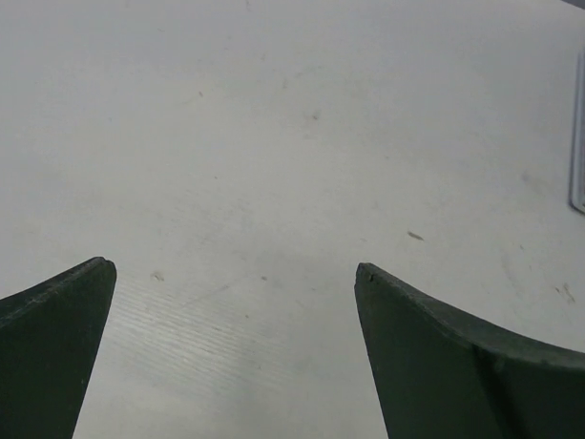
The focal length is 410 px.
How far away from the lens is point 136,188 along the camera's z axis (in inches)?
11.28

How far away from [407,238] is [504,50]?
251 mm

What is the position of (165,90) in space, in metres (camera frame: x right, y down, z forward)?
(-0.103, -0.104, 0.324)

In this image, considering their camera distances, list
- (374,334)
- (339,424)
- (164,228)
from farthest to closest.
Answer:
1. (164,228)
2. (339,424)
3. (374,334)

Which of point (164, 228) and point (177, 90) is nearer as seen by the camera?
point (164, 228)

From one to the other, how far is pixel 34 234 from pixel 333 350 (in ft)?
0.70

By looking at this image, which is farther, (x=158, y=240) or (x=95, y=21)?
(x=95, y=21)

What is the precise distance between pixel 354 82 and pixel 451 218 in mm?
144

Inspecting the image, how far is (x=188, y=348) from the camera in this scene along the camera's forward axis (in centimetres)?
25.4

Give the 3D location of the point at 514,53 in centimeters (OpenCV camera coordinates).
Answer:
(22.3, -16.7, 44.2)

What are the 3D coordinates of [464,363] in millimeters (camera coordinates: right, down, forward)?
(31, 26, 79)

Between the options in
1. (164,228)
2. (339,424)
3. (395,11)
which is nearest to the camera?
(339,424)

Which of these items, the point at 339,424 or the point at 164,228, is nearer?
the point at 339,424

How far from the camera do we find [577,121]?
417 mm

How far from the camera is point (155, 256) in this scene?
0.27m

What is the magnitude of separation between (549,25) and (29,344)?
1.845 feet

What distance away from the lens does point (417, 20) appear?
429 millimetres

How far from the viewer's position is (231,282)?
278 mm

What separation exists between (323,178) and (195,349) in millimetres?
159

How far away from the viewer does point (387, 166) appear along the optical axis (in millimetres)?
348

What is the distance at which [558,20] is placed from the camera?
0.48 metres

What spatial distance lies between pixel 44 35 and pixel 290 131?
0.22 meters

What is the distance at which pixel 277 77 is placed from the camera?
356mm
